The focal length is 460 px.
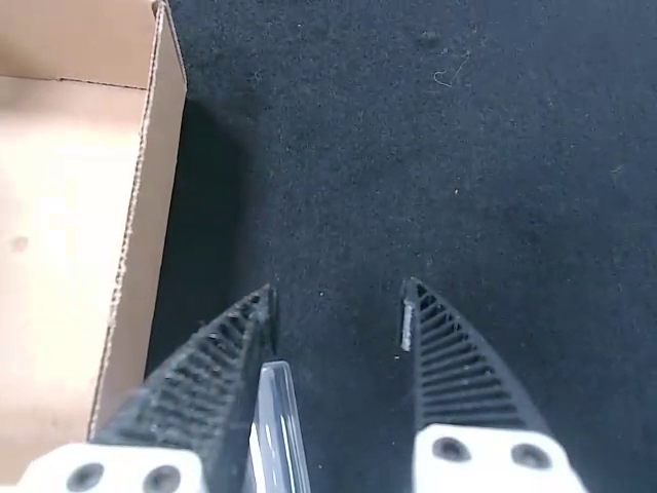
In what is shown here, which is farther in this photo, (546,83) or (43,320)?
(546,83)

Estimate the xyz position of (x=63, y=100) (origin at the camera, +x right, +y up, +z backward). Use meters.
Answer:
(-0.107, 0.058, -0.193)

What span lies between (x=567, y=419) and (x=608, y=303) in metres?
0.05

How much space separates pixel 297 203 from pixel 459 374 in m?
0.11

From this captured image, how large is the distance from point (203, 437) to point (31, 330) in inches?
4.69

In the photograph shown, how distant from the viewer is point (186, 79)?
205mm

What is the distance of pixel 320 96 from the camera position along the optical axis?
212mm

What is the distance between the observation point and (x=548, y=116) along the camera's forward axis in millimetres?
223

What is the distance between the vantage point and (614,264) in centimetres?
20.5

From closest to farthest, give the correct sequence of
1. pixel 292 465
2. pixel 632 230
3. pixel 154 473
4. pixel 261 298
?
pixel 154 473 → pixel 261 298 → pixel 292 465 → pixel 632 230

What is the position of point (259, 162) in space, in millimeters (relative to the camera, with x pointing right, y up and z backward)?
(-27, 33, -199)

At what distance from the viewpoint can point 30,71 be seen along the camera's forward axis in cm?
19.1

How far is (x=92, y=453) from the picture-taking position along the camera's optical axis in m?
0.08

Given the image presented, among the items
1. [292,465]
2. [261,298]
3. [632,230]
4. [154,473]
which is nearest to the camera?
[154,473]

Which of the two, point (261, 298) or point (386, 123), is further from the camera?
point (386, 123)

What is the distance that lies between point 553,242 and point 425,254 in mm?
59

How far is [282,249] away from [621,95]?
0.611 feet

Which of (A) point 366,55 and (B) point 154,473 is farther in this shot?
(A) point 366,55

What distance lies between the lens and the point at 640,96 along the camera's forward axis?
23.3 cm

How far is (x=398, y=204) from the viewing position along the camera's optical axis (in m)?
0.20

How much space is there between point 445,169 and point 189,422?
160mm

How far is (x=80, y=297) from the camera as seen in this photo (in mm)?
173

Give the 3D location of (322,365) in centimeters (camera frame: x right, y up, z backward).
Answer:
(0.0, -4.8, -17.9)
